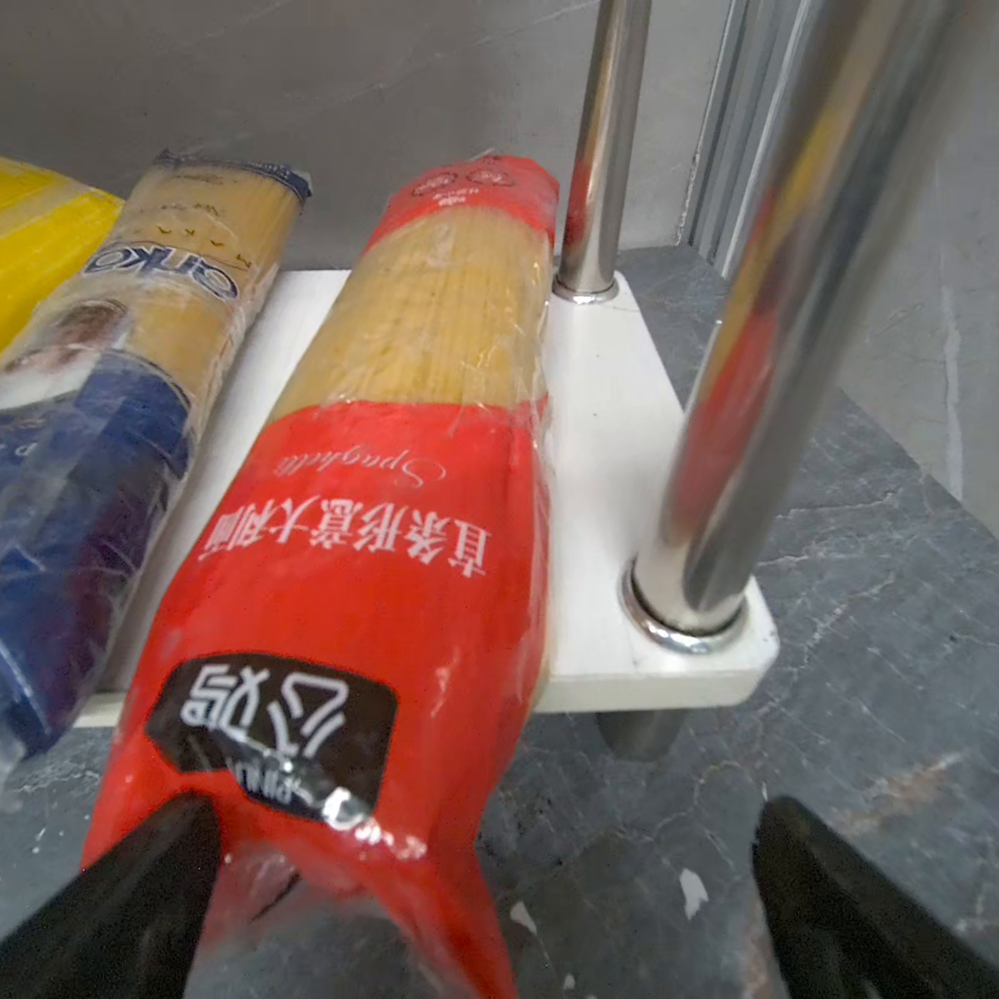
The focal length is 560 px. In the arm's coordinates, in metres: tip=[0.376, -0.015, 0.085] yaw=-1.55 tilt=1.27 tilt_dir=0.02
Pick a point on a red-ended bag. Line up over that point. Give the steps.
Red-ended bag: pixel (334, 684)
Spot straight below the gripper: (480, 819)
Offset right in the picture ≈ -0.022 m
Offset up in the picture ≈ 0.008 m
Picture right, in the arm's axes = (cos(yaw), sin(yaw)) = (cos(-1.55), sin(-1.55)) = (0.021, -1.000)
Picture up, in the arm's axes = (-sin(yaw), cos(yaw)) = (1.000, 0.021)
Move = offset right · picture right + offset up · picture up = -0.022 · (0.021, -1.000) + 0.008 · (1.000, 0.021) = (0.008, 0.022) m
Target = tip + move = (0.376, -0.015) + (0.008, 0.022) = (0.384, 0.007) m
Distance to move = √(0.008² + 0.022²) = 0.023 m
Lined up before moving (within 0.02 m)? 0.023 ≥ 0.02, so no
